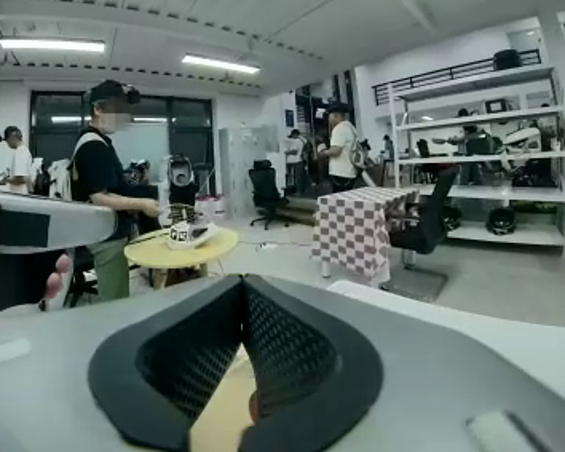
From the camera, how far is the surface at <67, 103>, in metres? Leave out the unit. 2.85
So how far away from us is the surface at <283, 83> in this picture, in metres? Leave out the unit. 4.54
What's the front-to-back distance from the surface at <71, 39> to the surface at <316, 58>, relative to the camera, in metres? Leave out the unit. 2.15
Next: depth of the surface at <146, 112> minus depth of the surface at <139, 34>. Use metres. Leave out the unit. 1.76
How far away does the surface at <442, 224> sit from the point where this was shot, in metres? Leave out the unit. 1.94
